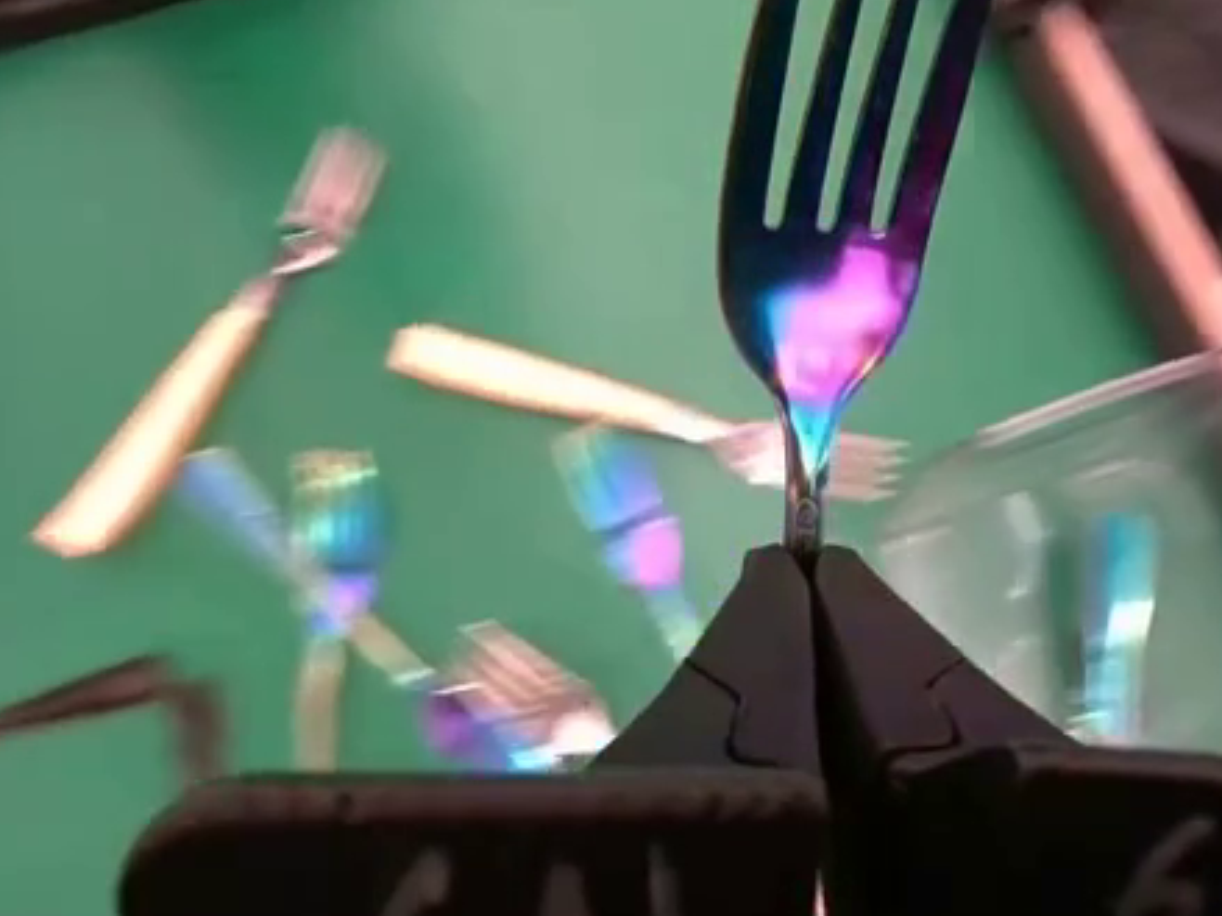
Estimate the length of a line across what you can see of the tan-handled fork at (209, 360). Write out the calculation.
Physical span ≈ 21.6 cm
Opposite edges: (67, 556), (369, 142)
Apparent span = sqrt((369 - 67)^2 + (556 - 142)^2) = 512 px
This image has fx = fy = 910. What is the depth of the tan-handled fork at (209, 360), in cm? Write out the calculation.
Depth = focal length * physical span / apparent span = 910 * 21.6 / 512 = 38.4 cm
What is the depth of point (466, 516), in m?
0.368
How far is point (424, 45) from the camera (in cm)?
42.9
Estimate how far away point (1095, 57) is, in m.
0.431
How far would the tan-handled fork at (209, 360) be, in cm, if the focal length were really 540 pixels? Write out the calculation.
Depth = focal length * physical span / apparent span = 540 * 21.6 / 512 = 22.8 cm
